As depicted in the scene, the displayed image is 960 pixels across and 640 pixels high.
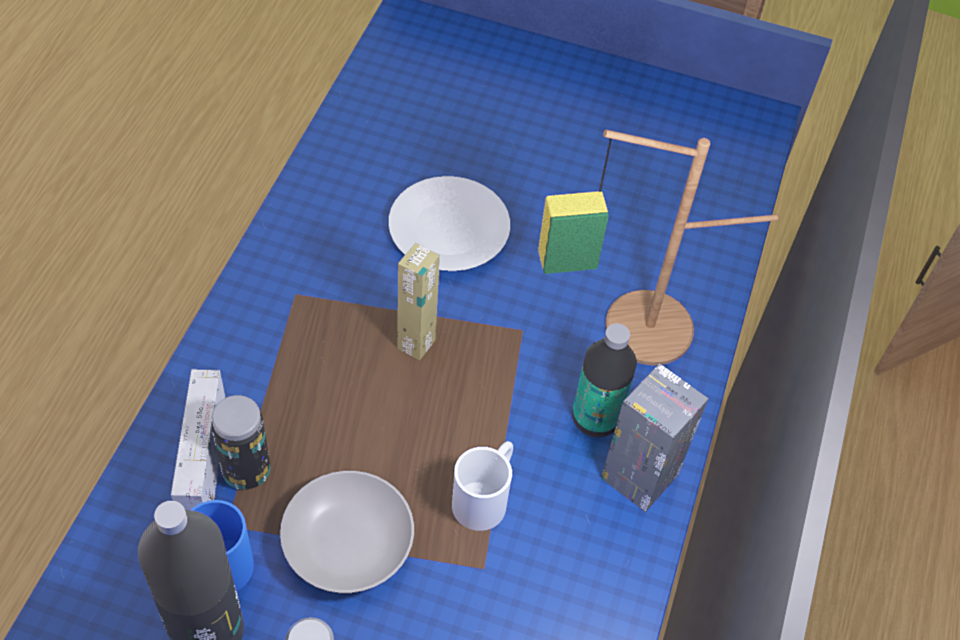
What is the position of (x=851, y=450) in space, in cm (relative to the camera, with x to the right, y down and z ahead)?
(82.2, 28.9, 276.6)

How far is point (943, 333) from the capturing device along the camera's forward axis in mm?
2882

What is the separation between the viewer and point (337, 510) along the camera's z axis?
5.249 ft

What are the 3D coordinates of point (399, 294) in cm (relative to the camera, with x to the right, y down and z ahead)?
(-10.6, -3.4, 164.5)

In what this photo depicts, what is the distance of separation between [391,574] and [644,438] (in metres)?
0.349

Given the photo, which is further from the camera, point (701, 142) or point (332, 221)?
point (332, 221)

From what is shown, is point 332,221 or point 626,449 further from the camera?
point 332,221

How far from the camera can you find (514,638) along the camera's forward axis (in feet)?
4.989

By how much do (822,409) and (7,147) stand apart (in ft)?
8.026

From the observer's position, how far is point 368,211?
1893 millimetres

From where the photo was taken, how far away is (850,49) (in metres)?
3.520

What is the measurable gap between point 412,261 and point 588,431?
1.097ft

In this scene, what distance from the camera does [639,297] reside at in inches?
71.35

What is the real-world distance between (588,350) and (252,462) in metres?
0.446

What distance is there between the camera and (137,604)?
4.979ft

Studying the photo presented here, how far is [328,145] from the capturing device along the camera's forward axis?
6.450 feet

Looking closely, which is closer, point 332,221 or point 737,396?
point 332,221
